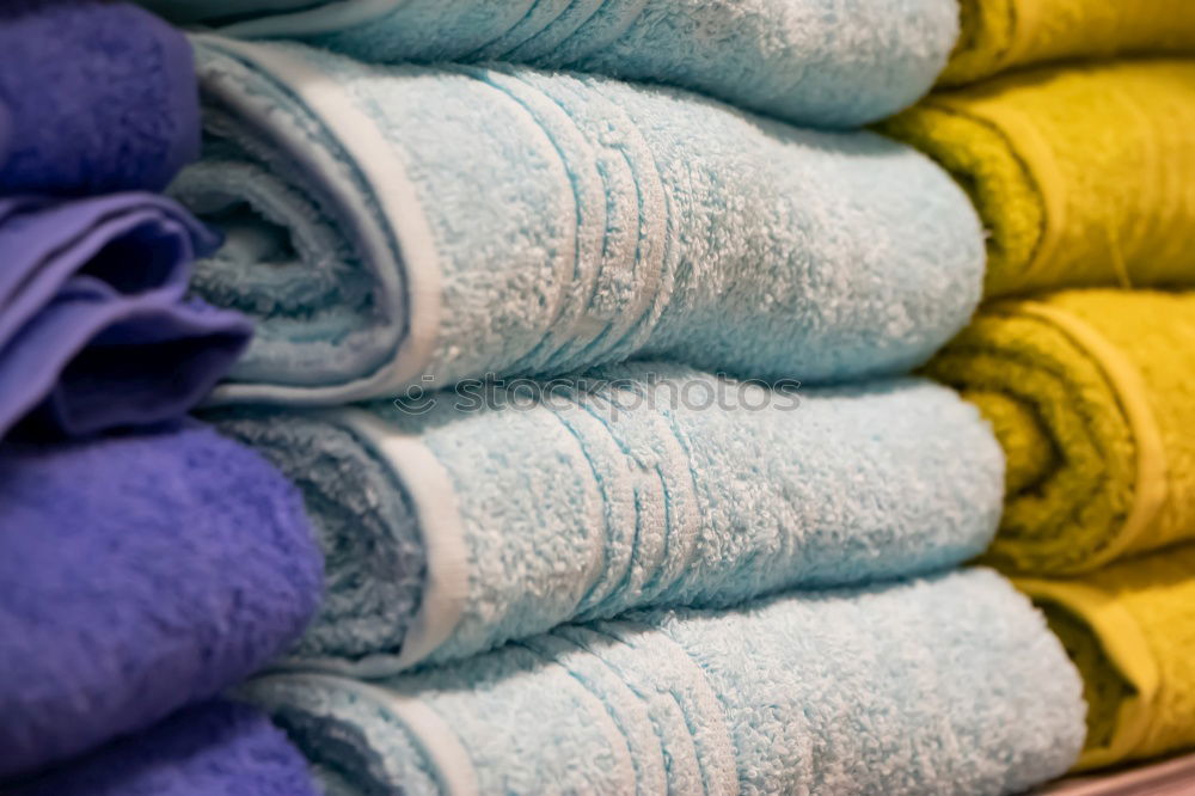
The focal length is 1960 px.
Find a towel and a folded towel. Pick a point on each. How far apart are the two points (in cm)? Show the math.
Towel: at (553, 231), depth ≈ 57.3 cm
Folded towel: at (717, 702), depth ≈ 62.7 cm
Difference across the image ≈ 15.5 cm
Depth difference = 62.7 − 57.3 = 5.4 cm
Straight-line distance = √(difference across the image² + depth difference²) = √(15.5² + 5.4²) = 16.4 cm
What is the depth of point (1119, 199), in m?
0.795
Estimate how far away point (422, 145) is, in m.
0.552
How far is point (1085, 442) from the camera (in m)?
0.758
